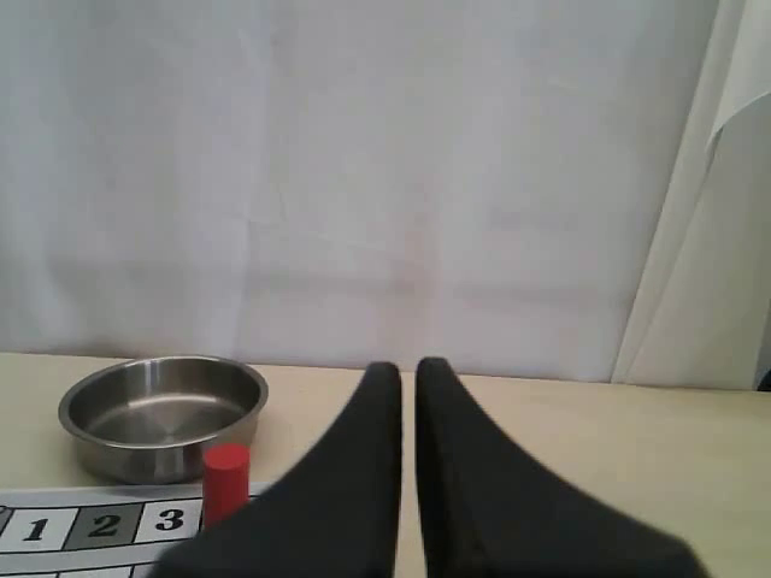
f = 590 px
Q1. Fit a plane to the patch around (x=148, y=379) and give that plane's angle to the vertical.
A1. Roughly 20°

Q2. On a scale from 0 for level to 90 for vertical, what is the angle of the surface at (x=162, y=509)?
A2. Roughly 0°

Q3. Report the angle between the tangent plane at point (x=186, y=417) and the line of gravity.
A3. Roughly 89°

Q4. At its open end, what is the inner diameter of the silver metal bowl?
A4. Roughly 17.1 cm

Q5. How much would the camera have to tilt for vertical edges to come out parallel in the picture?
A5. Roughly 18°

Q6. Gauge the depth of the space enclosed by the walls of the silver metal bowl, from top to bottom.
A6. Roughly 4.4 cm

